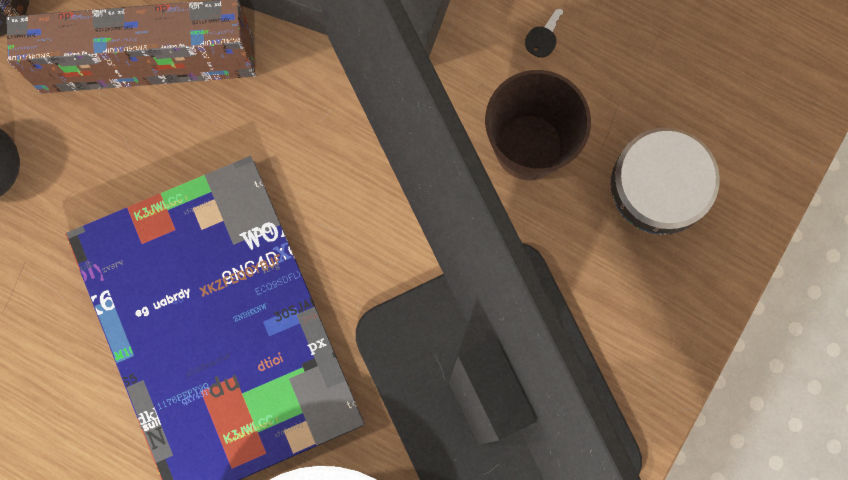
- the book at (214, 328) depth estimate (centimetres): 99.6
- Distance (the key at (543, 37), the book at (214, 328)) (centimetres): 37.1
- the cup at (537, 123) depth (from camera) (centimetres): 104.3
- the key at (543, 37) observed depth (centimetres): 105.7
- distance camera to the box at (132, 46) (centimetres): 96.7
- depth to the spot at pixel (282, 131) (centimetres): 104.6
